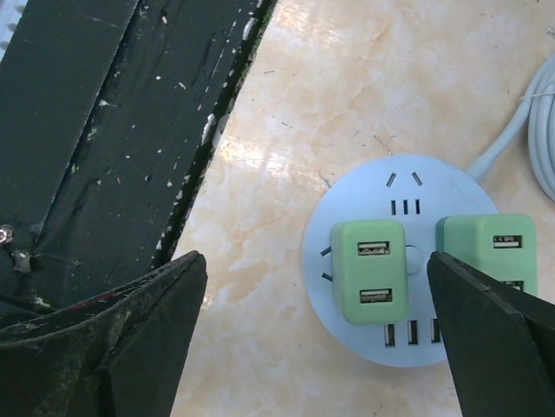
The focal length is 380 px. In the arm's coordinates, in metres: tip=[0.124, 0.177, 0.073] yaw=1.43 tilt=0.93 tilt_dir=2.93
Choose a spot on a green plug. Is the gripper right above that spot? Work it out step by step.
Green plug: pixel (368, 241)
Where the gripper would land: (312, 256)
Gap right in the picture: about 0.018 m
Gap up in the picture: about 0.010 m
Picture right, in the arm's axes = (cos(yaw), sin(yaw)) = (cos(1.43), sin(1.43)) = (0.140, 0.990)
Picture up, in the arm's axes = (-sin(yaw), cos(yaw)) = (-0.990, 0.140)
Move = gap right * picture right + gap up * picture up = 0.018 * (0.140, 0.990) + 0.010 * (-0.990, 0.140) = (-0.007, 0.019) m
Goal = tip + move = (0.124, 0.177) + (-0.007, 0.019) = (0.117, 0.196) m
Distance to move = sqrt((-0.007)^2 + 0.019^2) = 0.02025 m
Lined up (within 0.02 m)? 0.02025 >= 0.02, so no
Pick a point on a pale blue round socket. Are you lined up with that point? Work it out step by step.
Pale blue round socket: pixel (401, 178)
Where the gripper would land: (312, 256)
Gap right in the picture: about 0.045 m
Gap up in the picture: about 0.040 m
Picture right, in the arm's axes = (cos(yaw), sin(yaw)) = (cos(1.43), sin(1.43)) = (0.140, 0.990)
Picture up, in the arm's axes = (-sin(yaw), cos(yaw)) = (-0.990, 0.140)
Move = gap right * picture right + gap up * picture up = 0.045 * (0.140, 0.990) + 0.040 * (-0.990, 0.140) = (-0.033, 0.050) m
Goal = tip + move = (0.124, 0.177) + (-0.033, 0.050) = (0.091, 0.227) m
Distance to move = sqrt((-0.033)^2 + 0.050^2) = 0.060 m
Lined up (within 0.02 m)? 0.060 >= 0.02, so no
